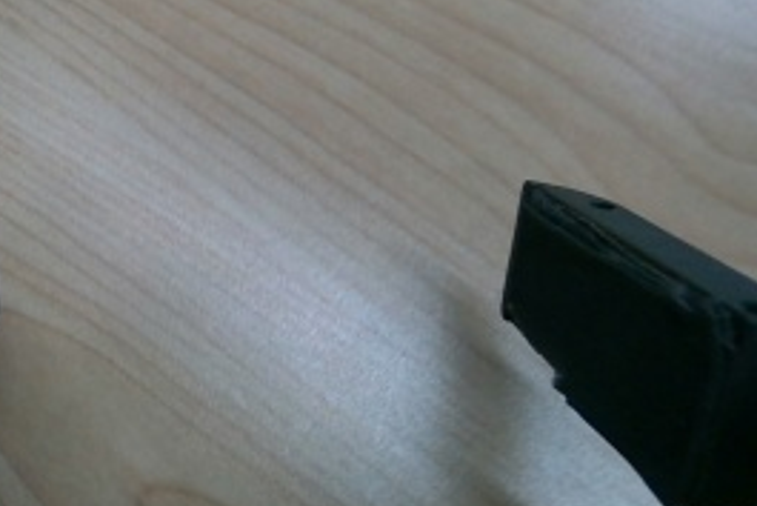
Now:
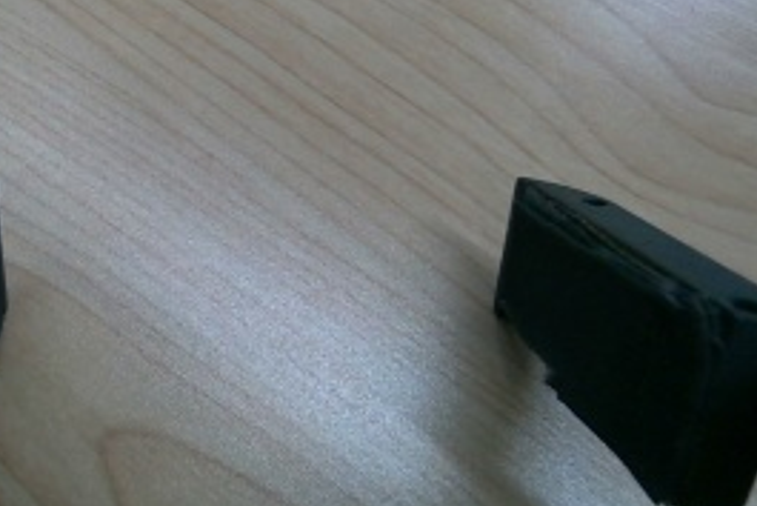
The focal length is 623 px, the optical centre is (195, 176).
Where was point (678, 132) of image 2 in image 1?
[696, 188]
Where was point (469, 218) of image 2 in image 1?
[481, 278]
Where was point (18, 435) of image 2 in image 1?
[65, 490]
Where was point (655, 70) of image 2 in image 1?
[673, 123]
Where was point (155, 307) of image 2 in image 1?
[186, 370]
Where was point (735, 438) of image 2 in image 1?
on the gripper
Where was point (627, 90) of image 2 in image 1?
[643, 145]
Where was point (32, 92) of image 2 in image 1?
[72, 165]
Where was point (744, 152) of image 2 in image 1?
out of view
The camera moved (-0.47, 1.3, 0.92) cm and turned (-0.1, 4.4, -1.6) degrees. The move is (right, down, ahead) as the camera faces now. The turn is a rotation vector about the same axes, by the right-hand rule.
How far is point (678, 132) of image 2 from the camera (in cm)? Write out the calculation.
Match in image 1: (696, 188)
Lens distortion: small
Without the rotation = (696, 188) rotated by (0.1, -4.4, 1.6) degrees = (621, 199)
Shift in y = 199 - 132 = 67 px
Pixels from centre = 199 - 176 = 23 px
Depth = (focal length · move down - pixels from centre · move ahead) / shift = (623 · 1.3 - 23 · 0.92) / 67 = (809.9 - 21.16) / 67 = 788.74 / 67 = 11.8 cm
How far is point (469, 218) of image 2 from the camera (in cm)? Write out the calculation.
Match in image 1: (481, 278)
Lens distortion: small
Without the rotation = (481, 278) rotated by (0.1, -4.4, 1.6) degrees = (422, 281)
Shift in y = 281 - 218 = 63 px
Pixels from centre = 281 - 176 = 105 px
Depth = (focal length · move down - pixels from centre · move ahead) / shift = (623 · 1.3 - 105 · 0.92) / 63 = (809.9 - 96.6) / 63 = 713.3 / 63 = 11.3 cm
